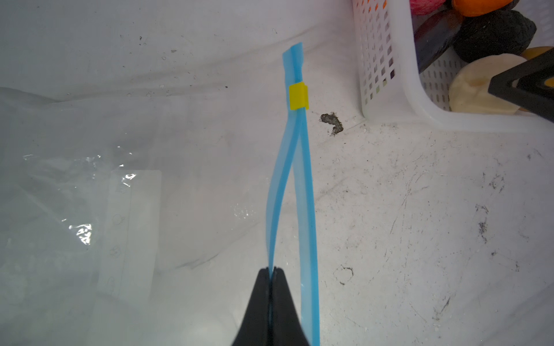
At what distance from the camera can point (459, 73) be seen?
0.242 meters

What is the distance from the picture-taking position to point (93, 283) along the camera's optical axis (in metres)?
0.181

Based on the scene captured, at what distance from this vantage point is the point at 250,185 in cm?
21.6

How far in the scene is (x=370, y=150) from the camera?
0.808ft

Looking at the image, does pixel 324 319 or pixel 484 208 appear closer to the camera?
pixel 324 319

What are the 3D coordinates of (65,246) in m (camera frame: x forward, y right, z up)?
(0.180, -0.192, -0.066)

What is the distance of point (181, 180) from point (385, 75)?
0.229 metres

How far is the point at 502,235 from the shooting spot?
271 millimetres

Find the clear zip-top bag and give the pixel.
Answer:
(120, 179)

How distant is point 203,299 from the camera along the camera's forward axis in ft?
0.647

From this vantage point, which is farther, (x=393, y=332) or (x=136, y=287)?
(x=393, y=332)

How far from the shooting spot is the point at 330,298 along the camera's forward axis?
220 millimetres

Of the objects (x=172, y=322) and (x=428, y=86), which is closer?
(x=172, y=322)

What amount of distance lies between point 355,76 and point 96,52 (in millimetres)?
292

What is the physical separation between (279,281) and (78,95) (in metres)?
0.252

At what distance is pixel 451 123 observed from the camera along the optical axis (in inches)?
6.18

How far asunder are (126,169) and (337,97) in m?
0.248

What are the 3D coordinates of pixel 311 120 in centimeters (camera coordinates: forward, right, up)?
(23.6, 4.8, 5.7)
